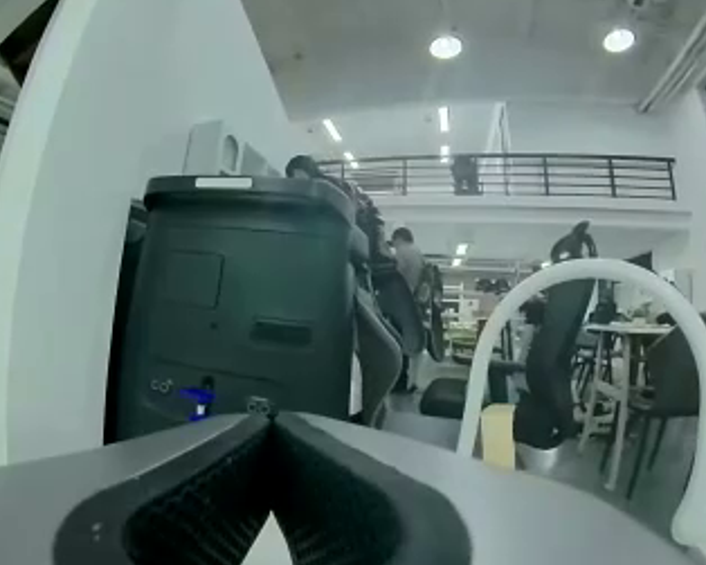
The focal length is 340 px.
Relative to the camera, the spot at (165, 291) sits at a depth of twenty-eight inches.
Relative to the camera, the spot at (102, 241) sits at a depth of twenty-four inches.
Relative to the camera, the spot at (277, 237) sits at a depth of twenty-eight inches.
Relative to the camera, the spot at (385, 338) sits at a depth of thirty-two inches.
